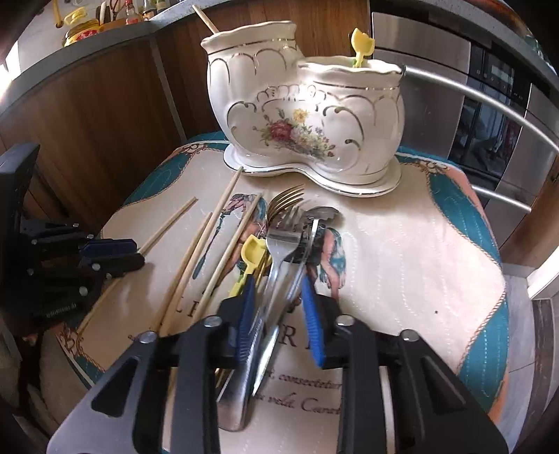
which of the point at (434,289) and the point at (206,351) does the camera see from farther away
the point at (434,289)

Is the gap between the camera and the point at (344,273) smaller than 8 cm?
no

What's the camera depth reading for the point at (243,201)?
20 cm

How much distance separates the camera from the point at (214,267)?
16 cm

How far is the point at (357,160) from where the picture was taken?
14 cm

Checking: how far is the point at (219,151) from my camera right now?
27 cm

